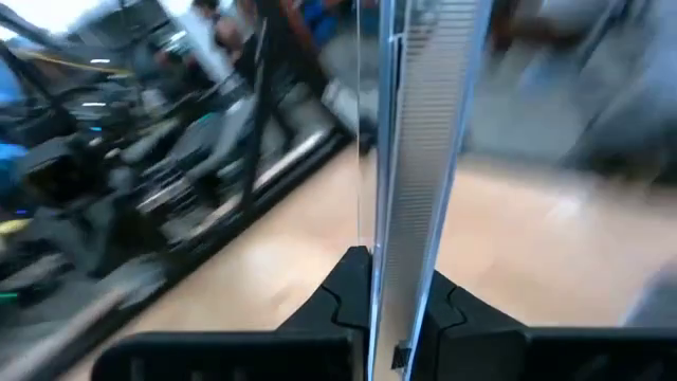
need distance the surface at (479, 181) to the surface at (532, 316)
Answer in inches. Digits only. 8.2
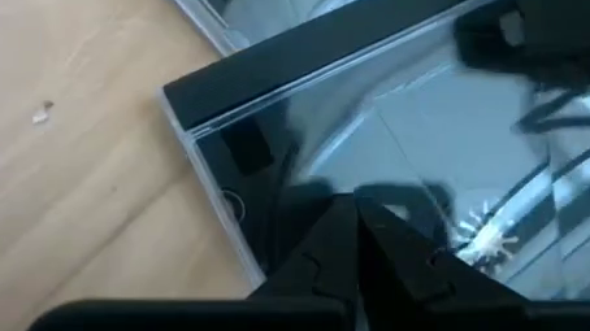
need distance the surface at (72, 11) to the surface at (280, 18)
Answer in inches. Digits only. 2.0
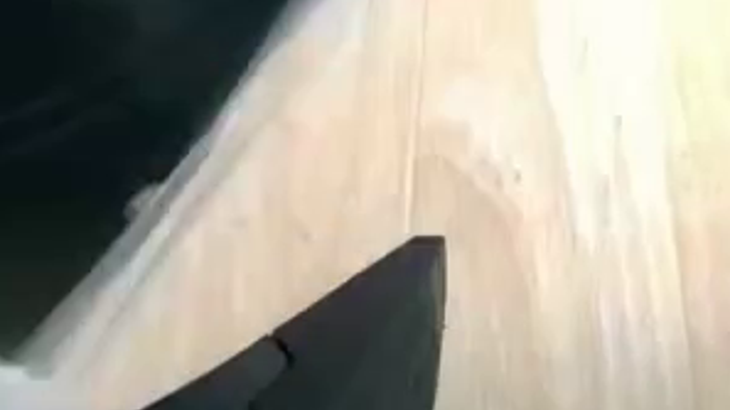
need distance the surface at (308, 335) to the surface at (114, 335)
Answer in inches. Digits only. 2.4
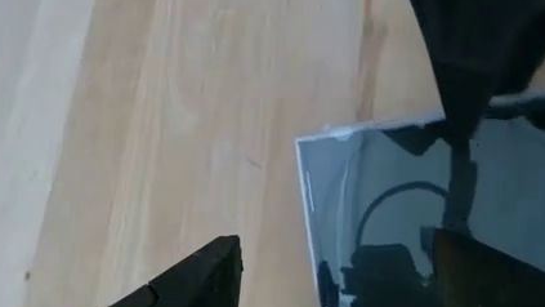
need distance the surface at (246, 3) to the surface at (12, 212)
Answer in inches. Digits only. 8.2
